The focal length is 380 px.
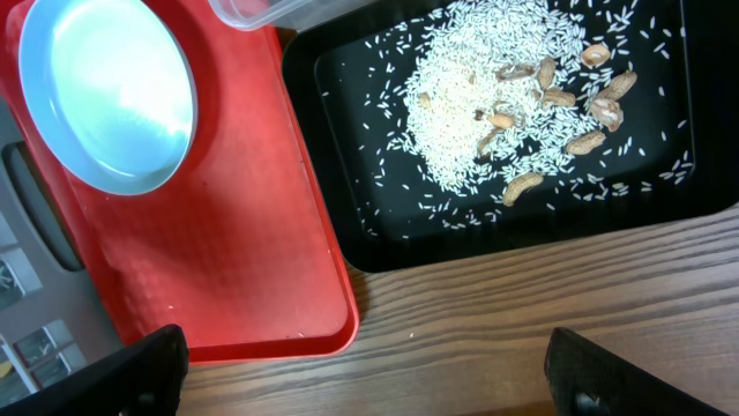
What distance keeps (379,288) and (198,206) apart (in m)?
0.194

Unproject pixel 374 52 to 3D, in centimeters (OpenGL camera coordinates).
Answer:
(0.7, 11.8, -28.5)

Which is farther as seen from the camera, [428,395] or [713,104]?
[428,395]

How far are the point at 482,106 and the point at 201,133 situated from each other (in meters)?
0.245

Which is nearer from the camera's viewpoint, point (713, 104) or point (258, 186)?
point (713, 104)

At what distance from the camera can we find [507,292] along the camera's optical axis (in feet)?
1.049

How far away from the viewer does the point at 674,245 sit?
0.277 m

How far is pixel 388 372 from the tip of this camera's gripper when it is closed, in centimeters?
31.0

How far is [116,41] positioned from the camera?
32.9cm

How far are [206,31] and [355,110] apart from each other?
0.144m

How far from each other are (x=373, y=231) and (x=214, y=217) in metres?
0.160

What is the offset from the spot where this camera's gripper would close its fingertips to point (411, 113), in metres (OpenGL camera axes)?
(0.036, 0.107, -0.196)

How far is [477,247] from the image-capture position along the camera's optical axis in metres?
0.286

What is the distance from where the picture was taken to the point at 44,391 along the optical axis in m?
0.061

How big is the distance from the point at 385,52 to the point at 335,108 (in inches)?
2.28

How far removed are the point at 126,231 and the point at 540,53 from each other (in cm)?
42.5

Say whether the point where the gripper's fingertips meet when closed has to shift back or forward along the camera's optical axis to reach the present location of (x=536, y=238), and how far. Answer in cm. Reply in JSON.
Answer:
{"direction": "forward", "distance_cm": 17.8}

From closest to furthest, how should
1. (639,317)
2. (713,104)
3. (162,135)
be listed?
(713,104) → (639,317) → (162,135)

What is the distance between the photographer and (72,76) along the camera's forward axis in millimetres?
352

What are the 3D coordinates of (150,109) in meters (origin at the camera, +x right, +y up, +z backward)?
(-0.198, 0.090, -0.342)

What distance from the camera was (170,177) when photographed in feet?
1.127

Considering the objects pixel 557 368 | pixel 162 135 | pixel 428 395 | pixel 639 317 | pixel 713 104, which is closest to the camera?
pixel 557 368

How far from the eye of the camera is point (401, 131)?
0.974ft

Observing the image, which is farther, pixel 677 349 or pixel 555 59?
pixel 677 349

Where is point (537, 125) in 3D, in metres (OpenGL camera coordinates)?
(0.125, 0.060, -0.272)

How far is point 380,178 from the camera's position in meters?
0.314

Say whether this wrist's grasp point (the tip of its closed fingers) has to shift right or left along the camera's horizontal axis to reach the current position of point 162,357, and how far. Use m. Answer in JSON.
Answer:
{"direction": "left", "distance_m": 0.046}
